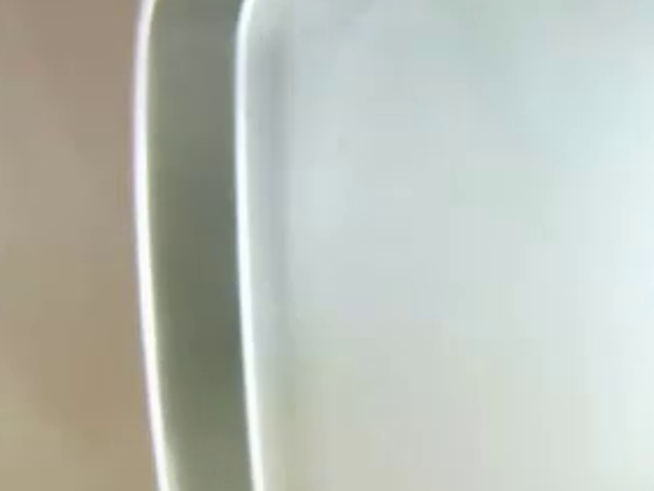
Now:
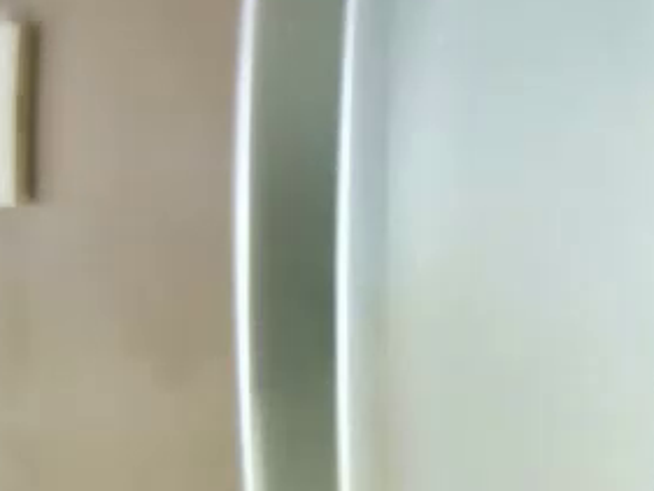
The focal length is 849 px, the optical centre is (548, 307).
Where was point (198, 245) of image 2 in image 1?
[101, 312]
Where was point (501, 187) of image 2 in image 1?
[400, 268]
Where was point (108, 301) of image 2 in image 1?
[10, 362]
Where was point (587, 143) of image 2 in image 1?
[482, 229]
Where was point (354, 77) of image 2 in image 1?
[250, 156]
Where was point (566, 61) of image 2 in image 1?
[459, 150]
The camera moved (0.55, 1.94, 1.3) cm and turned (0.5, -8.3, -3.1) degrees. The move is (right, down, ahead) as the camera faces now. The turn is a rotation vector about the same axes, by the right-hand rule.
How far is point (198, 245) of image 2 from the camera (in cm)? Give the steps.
Same point in image 1: (101, 312)
Lens distortion: too large to triangulate
Depth by eye: about 29.3 cm
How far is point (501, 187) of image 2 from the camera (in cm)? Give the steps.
Same point in image 1: (400, 268)
Lens distortion: small
With the camera's turn undone = (400, 268) rotated by (-0.5, 8.3, 3.1) degrees = (527, 271)
Disparity in y = 271 - 187 = 84 px
Pixels from centre = 271 - 307 = -36 px
Depth = (focal length * move down - pixels from centre * move ahead) / disparity = (849 * 1.94 - (-36) * 1.3) / 84 = (1647.06 - (-46.8)) / 84 = 1693.86 / 84 = 20.2 cm
